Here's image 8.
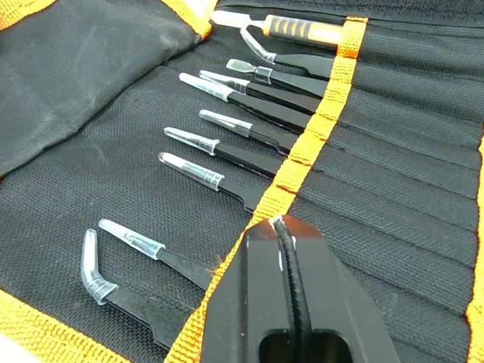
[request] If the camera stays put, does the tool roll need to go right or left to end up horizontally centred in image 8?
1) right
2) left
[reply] 1
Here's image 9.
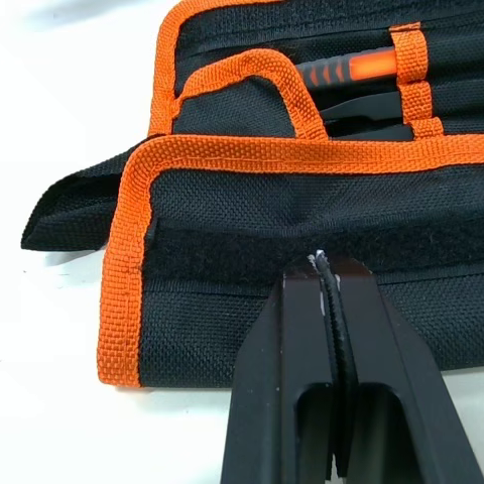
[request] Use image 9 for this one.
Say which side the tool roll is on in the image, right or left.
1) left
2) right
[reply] 2
